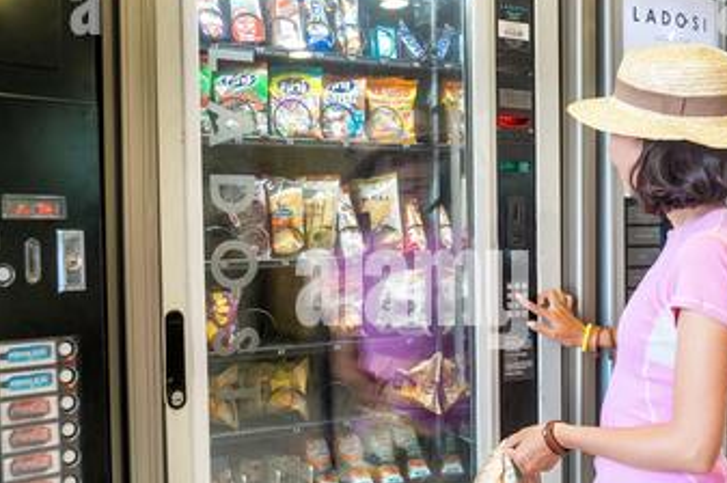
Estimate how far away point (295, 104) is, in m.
1.787
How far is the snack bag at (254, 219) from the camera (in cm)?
176.9
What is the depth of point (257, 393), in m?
1.876
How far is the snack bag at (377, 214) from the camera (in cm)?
193.3
